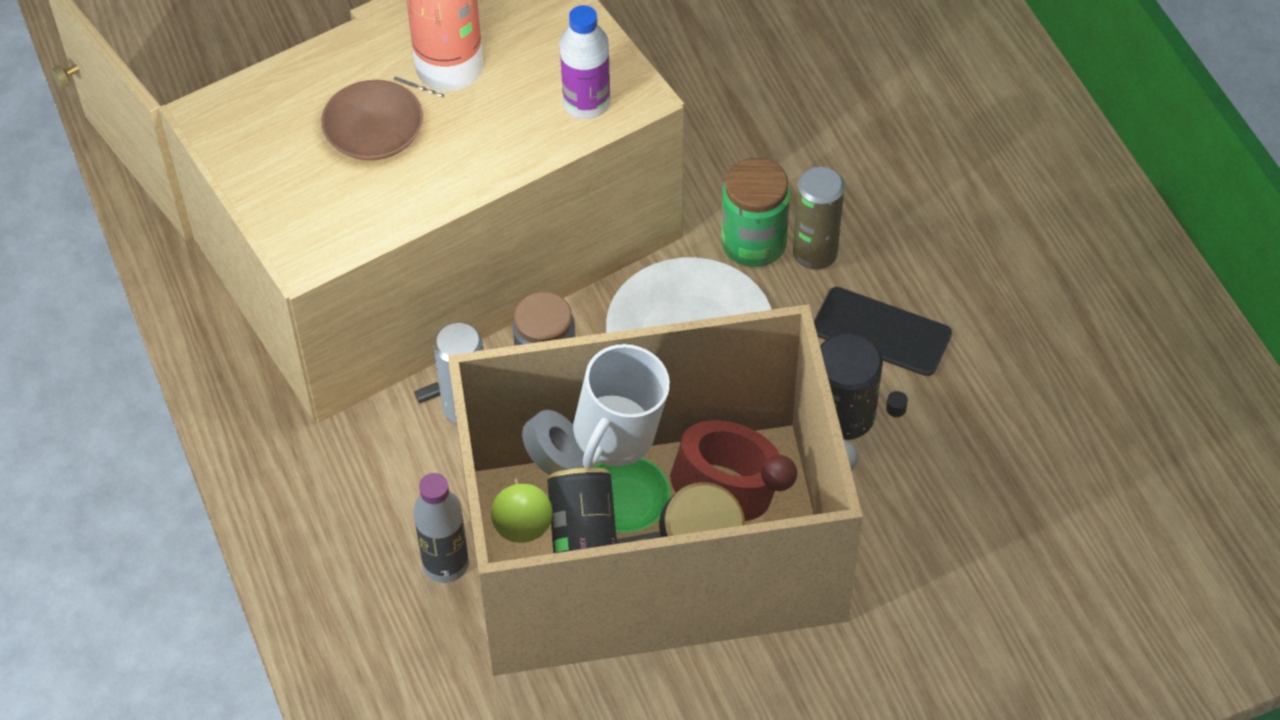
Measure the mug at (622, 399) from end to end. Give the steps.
Physical size ≈ 12.5 cm
Endpoints: (606, 464), (636, 346)
Size in the image = √((636 - 606)² + (464 - 346)²) = 122 px
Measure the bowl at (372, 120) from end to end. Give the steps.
Physical size ≈ 10.9 cm
Endpoints: (321, 120), (422, 120)
Size in the image = 422 - 321 = 101 px
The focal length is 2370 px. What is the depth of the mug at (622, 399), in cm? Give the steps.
Distance = focal length · physical size / size in the image = 2370 · 12.5 / 122 = 242.8 cm
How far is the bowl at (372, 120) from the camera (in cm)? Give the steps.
Distance = focal length · physical size / size in the image = 2370 · 10.9 / 101 = 255.8 cm
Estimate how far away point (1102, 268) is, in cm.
276.5
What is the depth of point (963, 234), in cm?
279.5
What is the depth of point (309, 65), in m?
2.637
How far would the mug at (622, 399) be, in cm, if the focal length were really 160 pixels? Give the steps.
Distance = focal length · physical size / size in the image = 160 · 12.5 / 122 = 16.4 cm
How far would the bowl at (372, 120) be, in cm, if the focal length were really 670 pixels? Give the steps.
Distance = focal length · physical size / size in the image = 670 · 10.9 / 101 = 72.3 cm
